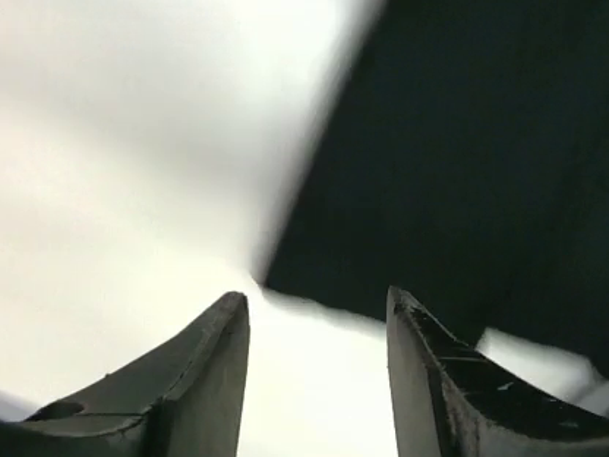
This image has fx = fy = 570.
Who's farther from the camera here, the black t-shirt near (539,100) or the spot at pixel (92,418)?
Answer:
The black t-shirt near (539,100).
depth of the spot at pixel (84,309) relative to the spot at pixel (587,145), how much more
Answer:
9.2 cm.
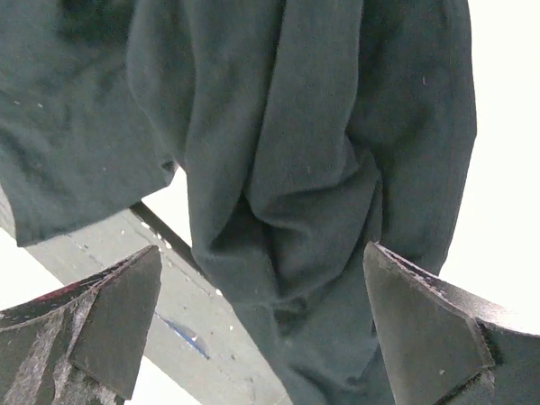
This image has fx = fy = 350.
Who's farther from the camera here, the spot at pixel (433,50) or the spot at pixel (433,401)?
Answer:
The spot at pixel (433,50).
